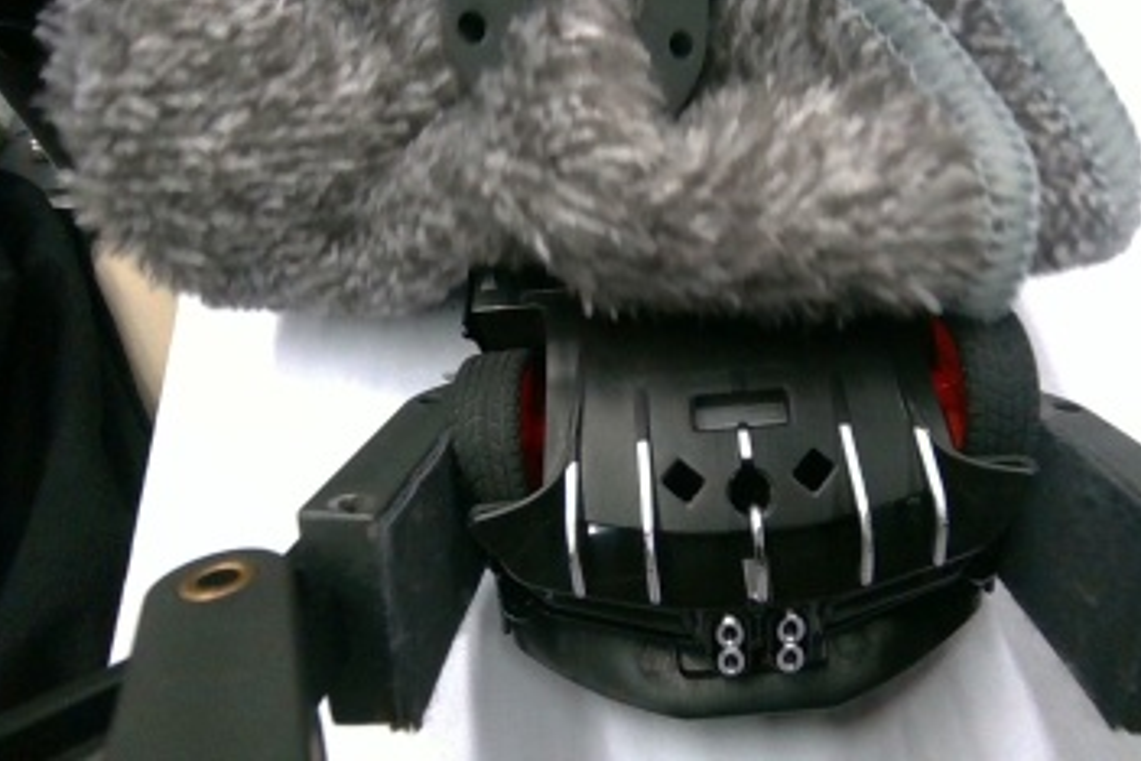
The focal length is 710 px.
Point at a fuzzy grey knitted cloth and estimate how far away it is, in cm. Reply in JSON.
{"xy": [892, 164], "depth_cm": 6.7}
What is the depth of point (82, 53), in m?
0.087
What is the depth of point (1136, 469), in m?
0.068
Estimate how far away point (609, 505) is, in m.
0.073
